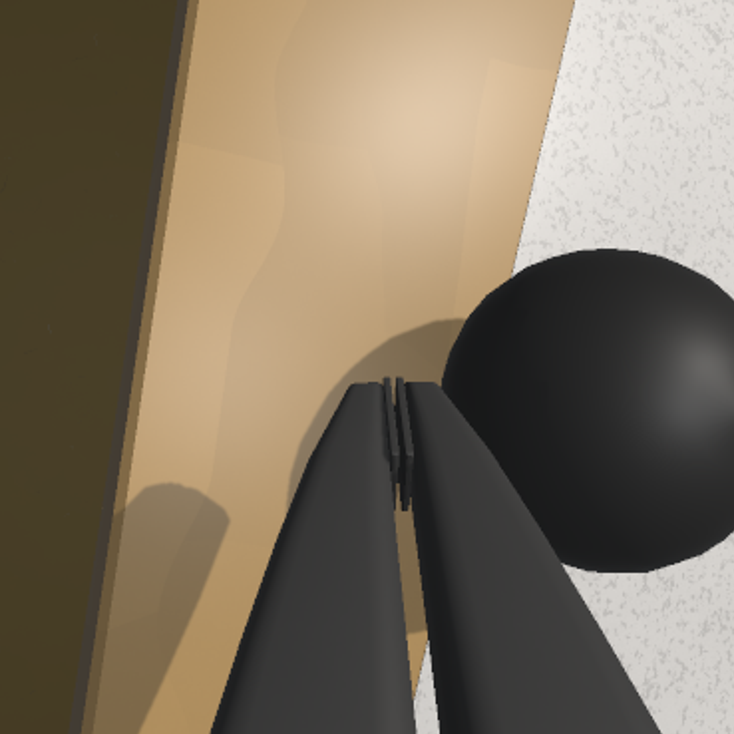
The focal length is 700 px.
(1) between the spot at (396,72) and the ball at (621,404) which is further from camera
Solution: The spot at (396,72).
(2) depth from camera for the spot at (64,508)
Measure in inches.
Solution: 31.4 inches.
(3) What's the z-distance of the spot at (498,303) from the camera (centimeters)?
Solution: 14.0 centimeters.
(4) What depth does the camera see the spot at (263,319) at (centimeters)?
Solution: 15.5 centimeters.
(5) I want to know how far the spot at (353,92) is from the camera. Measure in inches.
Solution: 6.5 inches.
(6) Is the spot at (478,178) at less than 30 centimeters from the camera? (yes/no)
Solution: Yes.
